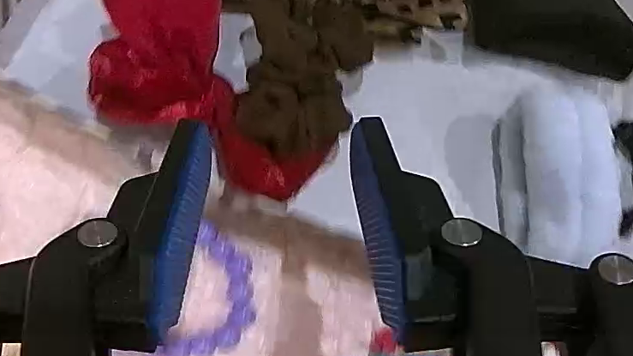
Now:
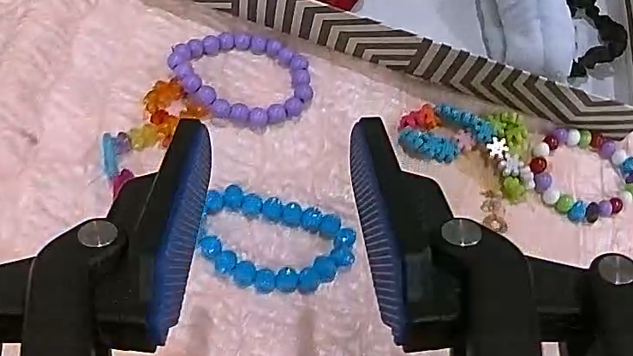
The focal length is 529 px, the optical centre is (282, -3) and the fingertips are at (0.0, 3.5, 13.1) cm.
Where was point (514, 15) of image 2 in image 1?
[548, 189]
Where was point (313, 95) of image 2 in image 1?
[255, 314]
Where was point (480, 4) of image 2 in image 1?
[499, 147]
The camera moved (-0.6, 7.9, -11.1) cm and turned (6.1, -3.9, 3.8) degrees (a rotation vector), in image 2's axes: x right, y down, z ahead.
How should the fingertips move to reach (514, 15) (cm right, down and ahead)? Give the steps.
In image 1: (548, 189)
Lens distortion: too large to triangulate
Estimated depth ≈ 28.0 cm
Right of the camera ≈ 13.2 cm
Down from the camera ≈ 1.0 cm
Offset = (right, down, depth) - fingertips = (13.2, 1.0, 28.0) - (0.0, 3.5, 13.1) = (13.2, -2.5, 14.9) cm
Between the fingers? no
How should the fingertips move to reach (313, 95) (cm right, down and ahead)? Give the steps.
In image 1: (255, 314)
Lens distortion: too large to triangulate
Estimated depth ≈ 25.7 cm
Right of the camera = (x - centre x) · depth / focal length = (313 - 282) · 25.7 / 529 = 1.5 cm
Down from the camera = (y - centre y) · depth / focal length = (95 - (-3)) · 25.7 / 529 = 4.8 cm
Offset = (right, down, depth) - fingertips = (1.5, 4.8, 25.7) - (0.0, 3.5, 13.1) = (1.5, 1.3, 12.6) cm
Between the fingers? no
